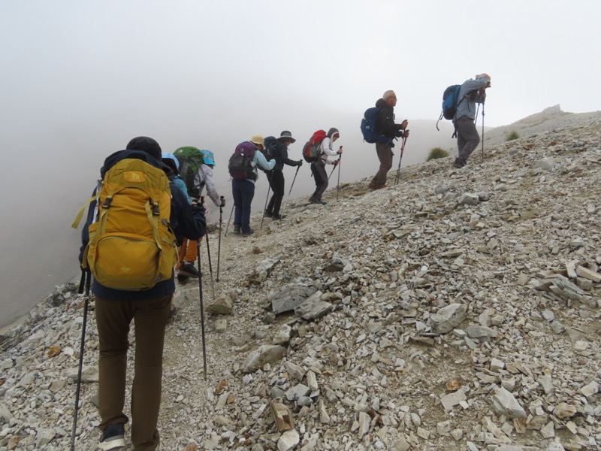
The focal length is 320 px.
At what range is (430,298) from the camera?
4352 mm

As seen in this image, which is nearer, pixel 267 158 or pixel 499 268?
pixel 499 268

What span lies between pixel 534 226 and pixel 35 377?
8300 millimetres

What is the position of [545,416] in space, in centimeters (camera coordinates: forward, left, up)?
(270, -209, -163)

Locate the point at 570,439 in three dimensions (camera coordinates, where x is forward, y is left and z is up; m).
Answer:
(2.52, -2.16, -1.71)

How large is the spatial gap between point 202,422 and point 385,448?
2073 mm

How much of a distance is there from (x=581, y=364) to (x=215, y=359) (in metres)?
4.33

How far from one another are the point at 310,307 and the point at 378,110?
7854mm

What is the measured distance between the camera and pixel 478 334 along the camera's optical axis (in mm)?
3617

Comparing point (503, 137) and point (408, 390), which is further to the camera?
point (503, 137)

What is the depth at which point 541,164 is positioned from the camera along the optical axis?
760 cm

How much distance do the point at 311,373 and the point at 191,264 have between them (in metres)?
4.55

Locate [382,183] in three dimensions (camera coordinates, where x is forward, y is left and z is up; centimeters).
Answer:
(1197, -309, 161)

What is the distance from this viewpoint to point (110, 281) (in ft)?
9.00

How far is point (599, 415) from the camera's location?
258 cm

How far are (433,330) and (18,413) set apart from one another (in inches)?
215

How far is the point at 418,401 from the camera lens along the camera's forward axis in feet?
10.3

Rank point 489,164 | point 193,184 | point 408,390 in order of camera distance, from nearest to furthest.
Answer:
point 408,390 < point 193,184 < point 489,164

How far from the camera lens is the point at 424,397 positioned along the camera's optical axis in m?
3.18

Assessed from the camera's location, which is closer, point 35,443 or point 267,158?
point 35,443

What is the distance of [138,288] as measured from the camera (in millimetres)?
2828

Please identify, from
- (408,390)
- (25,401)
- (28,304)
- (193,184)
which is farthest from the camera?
(28,304)

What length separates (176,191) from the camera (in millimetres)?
3436
